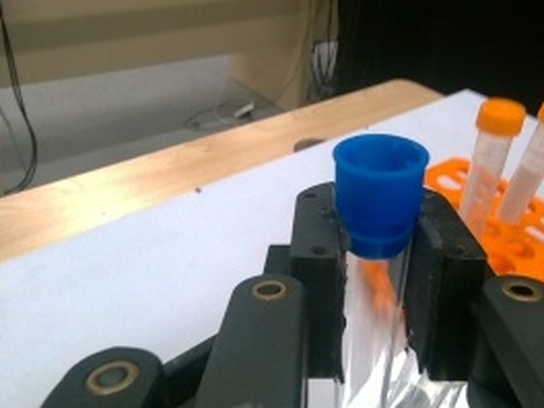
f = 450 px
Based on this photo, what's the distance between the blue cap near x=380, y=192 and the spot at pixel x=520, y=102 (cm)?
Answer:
Approximately 122.7 centimeters.
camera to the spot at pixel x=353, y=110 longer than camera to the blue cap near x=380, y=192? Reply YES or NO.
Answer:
YES.
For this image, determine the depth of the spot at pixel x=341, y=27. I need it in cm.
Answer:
The depth is 141.0 centimeters.
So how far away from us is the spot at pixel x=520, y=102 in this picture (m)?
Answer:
The spot at pixel x=520, y=102 sits about 1.103 meters away.
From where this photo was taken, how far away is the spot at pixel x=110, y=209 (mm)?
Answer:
Around 374 millimeters.
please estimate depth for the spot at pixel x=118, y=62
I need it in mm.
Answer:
Its depth is about 1507 millimeters.
